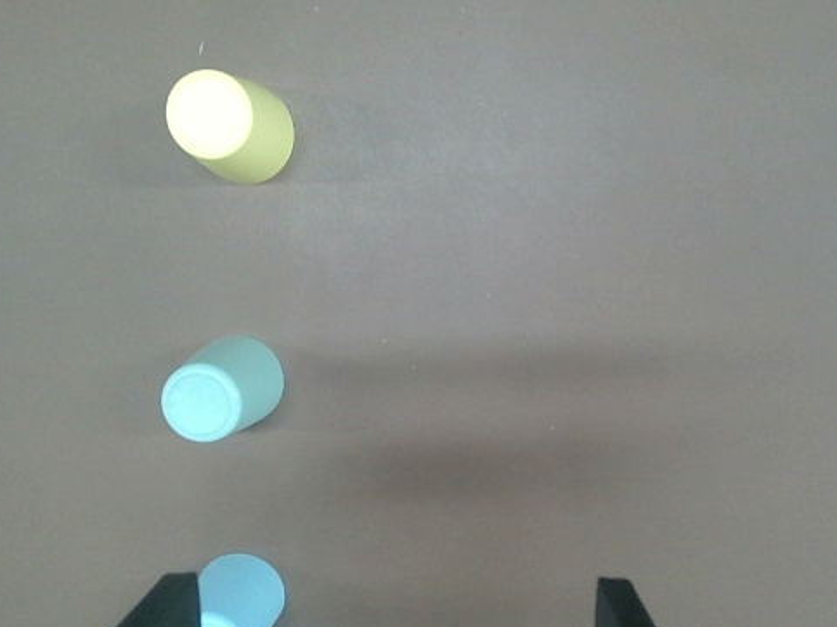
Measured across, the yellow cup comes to 64 millimetres.
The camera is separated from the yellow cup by 430 millimetres.
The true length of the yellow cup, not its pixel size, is 96 millimetres.
